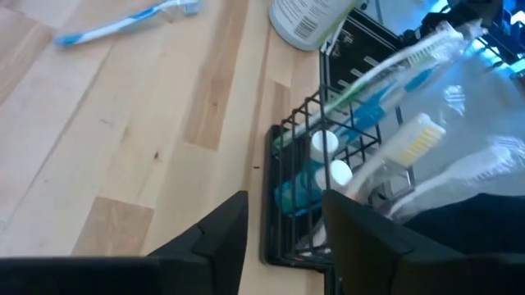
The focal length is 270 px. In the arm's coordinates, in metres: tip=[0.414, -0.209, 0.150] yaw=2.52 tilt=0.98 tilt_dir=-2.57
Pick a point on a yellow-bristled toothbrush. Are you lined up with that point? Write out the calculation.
Yellow-bristled toothbrush: at (420, 133)
Going straight down, the gripper lands at: (187, 253)
Gap right in the picture ≈ 0.059 m
Gap up in the picture ≈ 0.033 m
Picture right, in the arm's axes = (cos(yaw), sin(yaw)) = (cos(2.52), sin(2.52)) = (-0.813, 0.582)
Picture up, in the arm's axes = (-sin(yaw), cos(yaw)) = (-0.582, -0.813)
Move = gap right × picture right + gap up × picture up = 0.059 × (-0.813, 0.582) + 0.033 × (-0.582, -0.813) = (-0.067, 0.008) m
Goal = tip + move = (0.414, -0.209) + (-0.067, 0.008) = (0.347, -0.201) m
Length of the move = √((-0.067)² + 0.008²) = 0.067 m
Lined up (within 0.02 m)? 0.067 ≥ 0.02, so no
